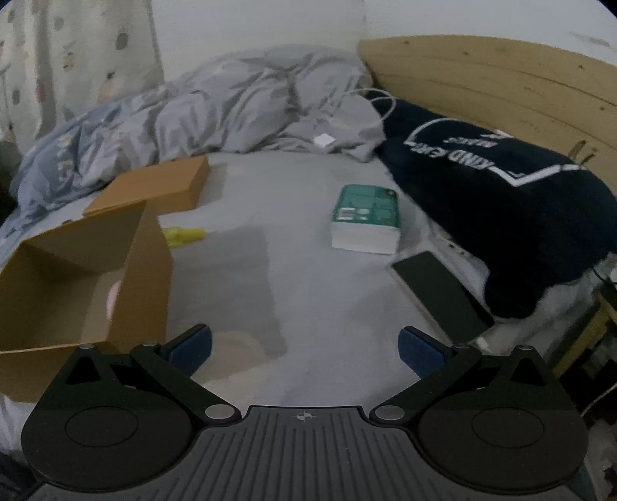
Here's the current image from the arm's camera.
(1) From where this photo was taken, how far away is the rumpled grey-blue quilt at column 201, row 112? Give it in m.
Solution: 0.838 metres
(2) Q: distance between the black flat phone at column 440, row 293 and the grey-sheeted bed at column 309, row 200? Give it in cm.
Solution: 31.9 centimetres
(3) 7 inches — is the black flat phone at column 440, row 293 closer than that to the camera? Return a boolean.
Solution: false
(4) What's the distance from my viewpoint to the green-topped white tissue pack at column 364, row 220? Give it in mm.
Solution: 397 millimetres
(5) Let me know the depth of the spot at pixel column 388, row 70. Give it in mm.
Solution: 1027 millimetres
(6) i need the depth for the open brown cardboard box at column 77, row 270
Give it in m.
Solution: 0.387 metres
